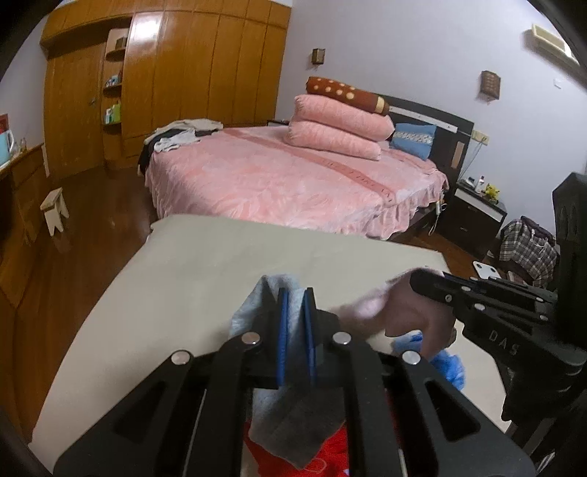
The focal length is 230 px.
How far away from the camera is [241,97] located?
2.722m

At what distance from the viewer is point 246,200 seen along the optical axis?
0.593 metres

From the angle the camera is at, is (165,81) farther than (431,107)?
Yes

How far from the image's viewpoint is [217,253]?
0.339m

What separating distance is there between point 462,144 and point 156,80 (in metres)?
3.337

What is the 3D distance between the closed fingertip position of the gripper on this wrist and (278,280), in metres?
0.016

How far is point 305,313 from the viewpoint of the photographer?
97mm

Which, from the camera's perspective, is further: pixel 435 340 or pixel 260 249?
pixel 260 249

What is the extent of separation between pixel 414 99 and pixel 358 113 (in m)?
1.173

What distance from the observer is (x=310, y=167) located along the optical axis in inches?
37.15

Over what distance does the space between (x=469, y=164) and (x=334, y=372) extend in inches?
88.53

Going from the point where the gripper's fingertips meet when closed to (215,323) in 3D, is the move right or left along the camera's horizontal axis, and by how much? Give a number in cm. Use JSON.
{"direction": "left", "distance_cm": 9.2}

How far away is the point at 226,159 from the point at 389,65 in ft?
7.046

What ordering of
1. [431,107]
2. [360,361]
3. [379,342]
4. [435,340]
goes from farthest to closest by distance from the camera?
[431,107], [379,342], [435,340], [360,361]

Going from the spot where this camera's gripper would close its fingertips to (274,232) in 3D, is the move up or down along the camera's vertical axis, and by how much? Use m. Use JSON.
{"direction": "up", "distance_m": 0.051}

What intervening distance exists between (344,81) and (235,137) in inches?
69.71

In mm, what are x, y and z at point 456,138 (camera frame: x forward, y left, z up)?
(1486, -1444, 916)

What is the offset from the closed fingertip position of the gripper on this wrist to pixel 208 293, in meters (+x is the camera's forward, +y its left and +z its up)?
(0.141, 0.112, -0.033)

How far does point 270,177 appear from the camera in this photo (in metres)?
0.779

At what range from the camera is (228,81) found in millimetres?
2442

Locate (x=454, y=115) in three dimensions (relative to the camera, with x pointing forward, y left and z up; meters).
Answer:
(1.425, -1.445, 1.140)

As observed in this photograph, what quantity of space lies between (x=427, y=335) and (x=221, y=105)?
334.4 centimetres

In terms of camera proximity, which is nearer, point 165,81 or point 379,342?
point 379,342

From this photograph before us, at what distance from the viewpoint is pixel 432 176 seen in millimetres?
1408

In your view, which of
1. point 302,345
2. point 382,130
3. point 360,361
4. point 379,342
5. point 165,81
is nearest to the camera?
point 360,361

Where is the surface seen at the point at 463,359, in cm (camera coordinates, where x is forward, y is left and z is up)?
(21.0, -22.8, -16.1)

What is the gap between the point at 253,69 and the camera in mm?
2546
